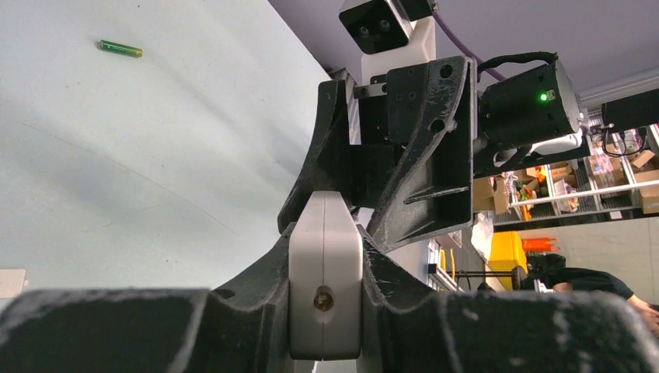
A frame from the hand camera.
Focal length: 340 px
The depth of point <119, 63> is 395 millimetres.
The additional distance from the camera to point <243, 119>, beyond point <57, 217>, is 207 millimetres.
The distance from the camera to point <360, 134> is 264 millimetres.
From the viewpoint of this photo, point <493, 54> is 684 millimetres away.
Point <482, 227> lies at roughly 3970 millimetres from the camera.
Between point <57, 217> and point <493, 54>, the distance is 764 millimetres.
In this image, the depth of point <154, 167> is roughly 403 millimetres.
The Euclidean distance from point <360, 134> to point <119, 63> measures 324 millimetres.
